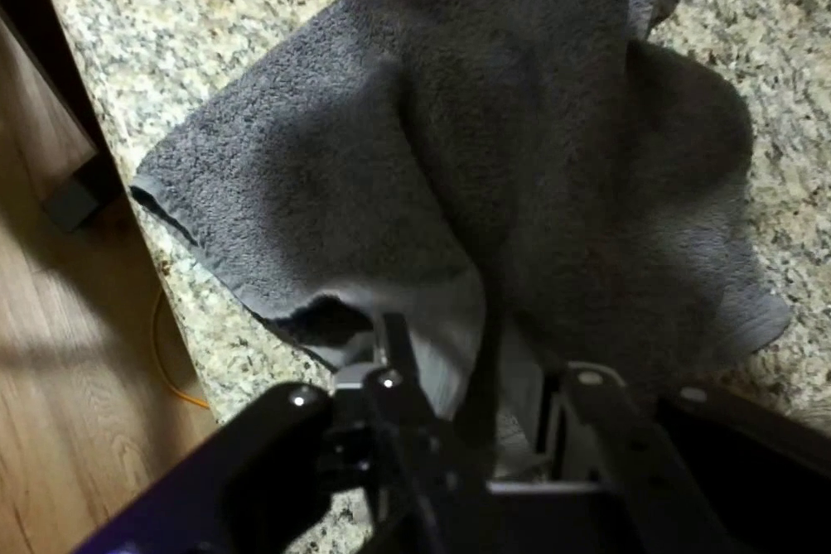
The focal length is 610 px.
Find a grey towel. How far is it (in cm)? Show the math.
Position in the image: (466, 166)
Edge pixels: (187, 244), (750, 148)
Size in pixels = sqrt((750 - 187)**2 + (244 - 148)**2) = 571 px
Physical size ~ 35.4 cm
Distance = focal length * physical size / size in pixels = 610 * 35.4 / 571 = 37.8 cm
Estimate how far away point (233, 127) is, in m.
0.353
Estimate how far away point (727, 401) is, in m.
0.120
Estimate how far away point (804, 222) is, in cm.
41.3
